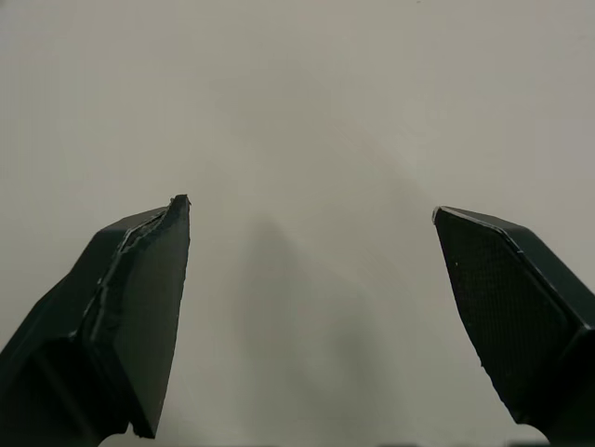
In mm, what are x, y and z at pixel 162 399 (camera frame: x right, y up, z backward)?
(-27, -35, -72)

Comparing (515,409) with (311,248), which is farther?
(311,248)

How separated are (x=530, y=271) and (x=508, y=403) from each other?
26 millimetres

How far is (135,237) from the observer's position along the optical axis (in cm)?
6.7

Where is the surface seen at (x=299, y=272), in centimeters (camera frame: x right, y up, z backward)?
(0.1, -1.7, -12.5)

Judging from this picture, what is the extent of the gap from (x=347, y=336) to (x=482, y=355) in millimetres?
39

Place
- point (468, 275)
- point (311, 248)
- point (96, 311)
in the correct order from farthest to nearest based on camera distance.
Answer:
point (311, 248) > point (468, 275) > point (96, 311)

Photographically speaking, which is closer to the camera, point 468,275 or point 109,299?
point 109,299

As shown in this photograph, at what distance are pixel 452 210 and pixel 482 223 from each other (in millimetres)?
19

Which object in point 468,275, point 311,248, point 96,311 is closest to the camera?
point 96,311

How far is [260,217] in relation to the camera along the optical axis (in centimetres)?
13.7

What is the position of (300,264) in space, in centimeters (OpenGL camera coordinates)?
(0.1, -1.5, -12.6)

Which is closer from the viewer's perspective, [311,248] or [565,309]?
[565,309]

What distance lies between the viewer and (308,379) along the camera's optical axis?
10.1cm

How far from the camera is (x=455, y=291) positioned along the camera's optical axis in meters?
0.09

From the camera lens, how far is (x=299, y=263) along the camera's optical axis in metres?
0.13

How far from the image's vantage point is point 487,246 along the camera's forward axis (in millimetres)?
73

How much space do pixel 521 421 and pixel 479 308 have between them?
2.2cm

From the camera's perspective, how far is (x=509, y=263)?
67 millimetres

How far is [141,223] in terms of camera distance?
73mm

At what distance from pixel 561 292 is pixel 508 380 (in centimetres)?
2.0

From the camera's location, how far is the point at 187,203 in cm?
9.6

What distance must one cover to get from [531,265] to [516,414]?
0.03 metres
